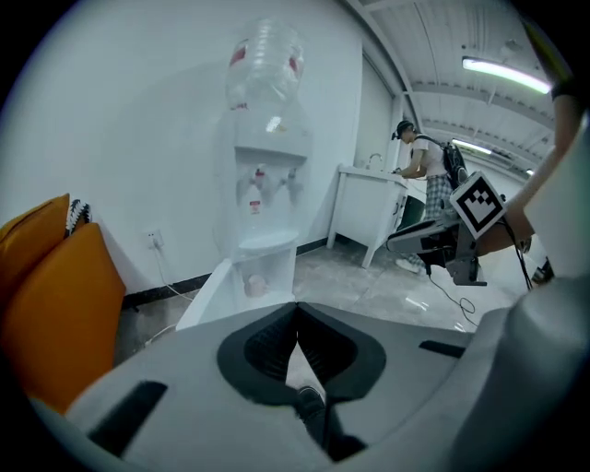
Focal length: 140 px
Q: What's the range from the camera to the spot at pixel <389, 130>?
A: ~177 centimeters
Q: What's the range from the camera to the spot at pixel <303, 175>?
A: ~47 centimeters
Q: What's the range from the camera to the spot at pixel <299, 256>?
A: ~122 centimeters
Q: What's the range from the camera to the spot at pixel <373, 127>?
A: ~143 centimeters
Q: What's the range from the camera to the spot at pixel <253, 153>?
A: ~34 centimeters
